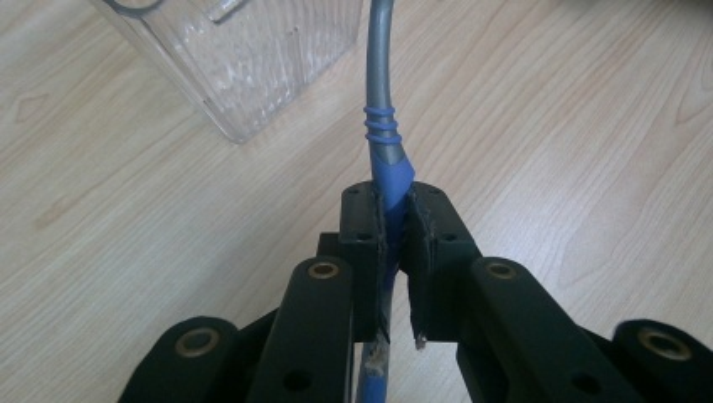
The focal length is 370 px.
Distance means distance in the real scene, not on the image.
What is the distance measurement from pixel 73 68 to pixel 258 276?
0.164 m

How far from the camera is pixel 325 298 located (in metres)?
0.065

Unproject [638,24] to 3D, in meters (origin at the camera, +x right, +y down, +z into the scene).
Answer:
(0.180, -0.114, 0.232)

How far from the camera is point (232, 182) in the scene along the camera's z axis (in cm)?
19.7

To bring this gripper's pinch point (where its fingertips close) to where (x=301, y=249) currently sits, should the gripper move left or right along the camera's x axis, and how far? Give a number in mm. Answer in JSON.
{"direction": "left", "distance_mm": 38}

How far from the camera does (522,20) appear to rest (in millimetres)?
229

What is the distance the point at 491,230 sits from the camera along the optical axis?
0.196 metres

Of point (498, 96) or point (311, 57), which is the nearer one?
point (311, 57)

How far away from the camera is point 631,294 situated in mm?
191

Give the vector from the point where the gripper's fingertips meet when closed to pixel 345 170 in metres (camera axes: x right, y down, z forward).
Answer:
(-0.016, -0.025, 0.087)

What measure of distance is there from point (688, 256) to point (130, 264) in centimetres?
29.6

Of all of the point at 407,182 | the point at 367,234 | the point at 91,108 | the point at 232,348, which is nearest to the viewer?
the point at 232,348

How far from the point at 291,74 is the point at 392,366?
155 millimetres

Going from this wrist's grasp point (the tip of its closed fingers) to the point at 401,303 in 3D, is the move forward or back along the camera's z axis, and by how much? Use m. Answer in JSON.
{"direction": "forward", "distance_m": 0.072}

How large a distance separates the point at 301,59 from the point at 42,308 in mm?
178

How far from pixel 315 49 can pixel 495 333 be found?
0.549 feet

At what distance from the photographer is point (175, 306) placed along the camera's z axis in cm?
18.1

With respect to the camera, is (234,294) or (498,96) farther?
(498,96)

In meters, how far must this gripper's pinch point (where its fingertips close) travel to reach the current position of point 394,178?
0.019

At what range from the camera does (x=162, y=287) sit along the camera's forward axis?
0.183 m

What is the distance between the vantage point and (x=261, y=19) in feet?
0.449

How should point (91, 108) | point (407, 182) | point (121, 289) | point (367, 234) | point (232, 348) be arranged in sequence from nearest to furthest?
1. point (232, 348)
2. point (367, 234)
3. point (407, 182)
4. point (121, 289)
5. point (91, 108)

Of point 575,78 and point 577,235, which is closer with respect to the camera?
point 577,235

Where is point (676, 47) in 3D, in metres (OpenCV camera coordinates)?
(0.202, -0.097, 0.228)

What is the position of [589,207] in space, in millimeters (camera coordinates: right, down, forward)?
(129, 3, 201)

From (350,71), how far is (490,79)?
84 millimetres

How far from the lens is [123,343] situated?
0.577 feet
